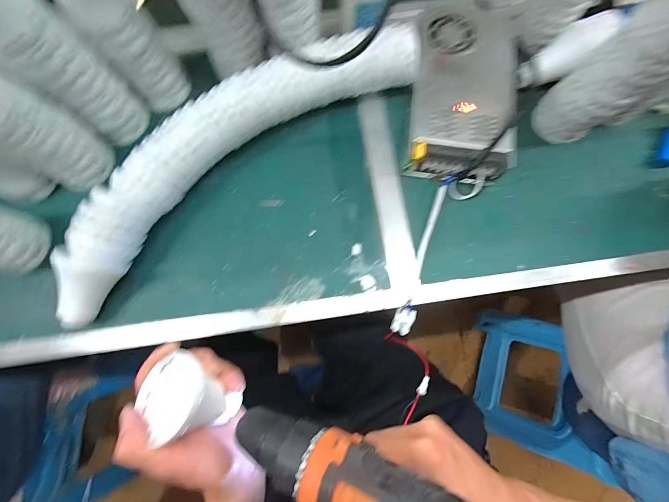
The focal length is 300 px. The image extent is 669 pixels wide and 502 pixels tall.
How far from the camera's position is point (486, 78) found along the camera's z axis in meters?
0.369

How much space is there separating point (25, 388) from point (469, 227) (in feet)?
2.331

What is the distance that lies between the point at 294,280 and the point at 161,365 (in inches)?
6.05

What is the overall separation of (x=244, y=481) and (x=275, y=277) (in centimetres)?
19.2

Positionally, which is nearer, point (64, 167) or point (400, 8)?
point (64, 167)

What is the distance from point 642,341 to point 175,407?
2.105 feet

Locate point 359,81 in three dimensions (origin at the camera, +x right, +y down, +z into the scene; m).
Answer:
(0.031, -0.205, 0.368)

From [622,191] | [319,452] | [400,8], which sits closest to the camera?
[319,452]

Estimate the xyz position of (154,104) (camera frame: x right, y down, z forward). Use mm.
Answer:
(-237, -192, 400)

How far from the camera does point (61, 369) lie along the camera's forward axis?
2.296 ft

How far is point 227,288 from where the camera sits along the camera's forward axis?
358 mm

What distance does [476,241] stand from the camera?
0.368 m

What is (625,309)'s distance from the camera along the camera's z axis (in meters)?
0.488

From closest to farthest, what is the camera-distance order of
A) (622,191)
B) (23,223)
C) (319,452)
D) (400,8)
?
1. (319,452)
2. (23,223)
3. (622,191)
4. (400,8)

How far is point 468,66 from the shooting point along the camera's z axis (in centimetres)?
37.2

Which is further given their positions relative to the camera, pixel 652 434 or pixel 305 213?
pixel 652 434

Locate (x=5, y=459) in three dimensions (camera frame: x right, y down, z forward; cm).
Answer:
(-50.4, 31.9, 46.5)

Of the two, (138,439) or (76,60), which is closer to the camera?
(138,439)

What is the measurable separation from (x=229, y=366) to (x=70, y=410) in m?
0.605

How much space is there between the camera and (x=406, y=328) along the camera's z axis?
0.354 meters

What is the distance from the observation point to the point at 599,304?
20.27 inches

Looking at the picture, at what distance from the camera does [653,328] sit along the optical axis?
1.508 ft

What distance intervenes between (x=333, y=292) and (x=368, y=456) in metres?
0.180
